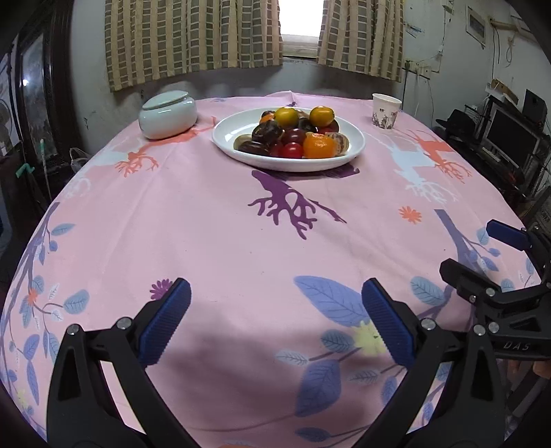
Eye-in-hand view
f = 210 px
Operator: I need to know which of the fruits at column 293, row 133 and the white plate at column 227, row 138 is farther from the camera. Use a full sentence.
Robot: In this photo, of the fruits at column 293, row 133 and the white plate at column 227, row 138, the more distant one is the white plate.
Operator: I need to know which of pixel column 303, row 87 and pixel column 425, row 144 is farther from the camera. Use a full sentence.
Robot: In this photo, of pixel column 303, row 87 and pixel column 425, row 144, the more distant one is pixel column 303, row 87.
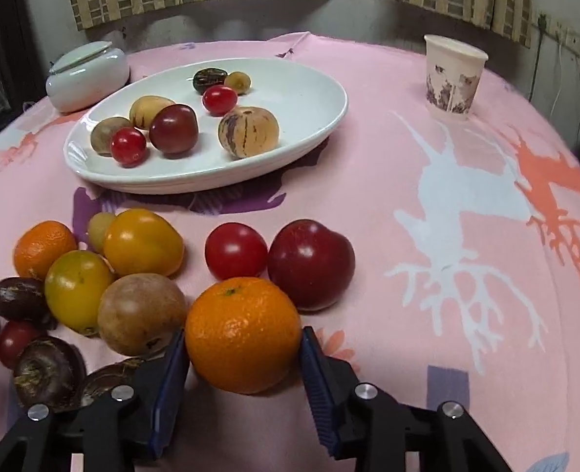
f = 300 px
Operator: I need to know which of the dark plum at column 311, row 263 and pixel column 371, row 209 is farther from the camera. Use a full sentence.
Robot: In this photo, of the dark plum at column 311, row 263 and pixel column 371, row 209, the more distant one is pixel column 371, row 209.
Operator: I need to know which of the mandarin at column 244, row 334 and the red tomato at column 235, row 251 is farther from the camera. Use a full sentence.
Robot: In this photo, of the mandarin at column 244, row 334 and the red tomato at column 235, row 251, the more distant one is the red tomato.
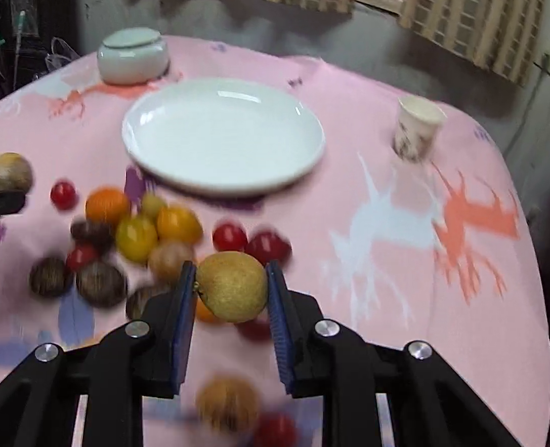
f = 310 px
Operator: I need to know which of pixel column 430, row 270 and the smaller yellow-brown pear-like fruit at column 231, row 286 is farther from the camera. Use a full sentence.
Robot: In this photo, of pixel column 430, row 270 and the smaller yellow-brown pear-like fruit at column 231, row 286, the more distant one is pixel column 430, row 270.
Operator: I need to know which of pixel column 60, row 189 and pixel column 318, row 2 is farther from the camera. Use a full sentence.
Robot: In this photo, of pixel column 60, row 189 and pixel column 318, row 2, the more distant one is pixel column 318, row 2.
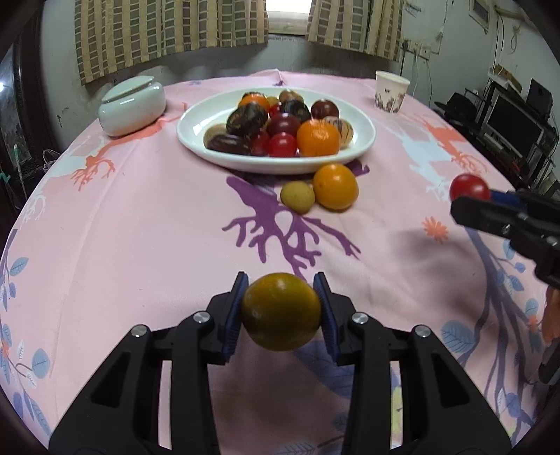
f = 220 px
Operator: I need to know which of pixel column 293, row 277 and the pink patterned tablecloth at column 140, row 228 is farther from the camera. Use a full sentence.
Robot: In this photo, of pixel column 293, row 277 and the pink patterned tablecloth at column 140, row 228, the more distant one is the pink patterned tablecloth at column 140, row 228.
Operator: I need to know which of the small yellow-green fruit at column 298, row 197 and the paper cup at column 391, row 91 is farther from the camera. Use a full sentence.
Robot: In this photo, of the small yellow-green fruit at column 298, row 197 and the paper cup at column 391, row 91, the more distant one is the paper cup.
